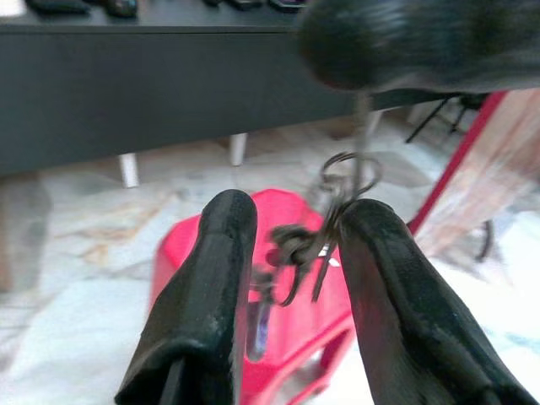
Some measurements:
The spot at (x=446, y=213) or the spot at (x=122, y=262), farther from camera?

the spot at (x=122, y=262)

how far away is the spot at (x=147, y=225) from the camera in this shot

approximately 109.3 cm

The spot at (x=36, y=292) — depth?

approximately 88.1 cm

Depth of the spot at (x=437, y=207) from the viewer?

approximately 64.3 cm

Work out how far the spot at (x=526, y=122) is from the camera's viewpoint.

approximately 63.1 cm

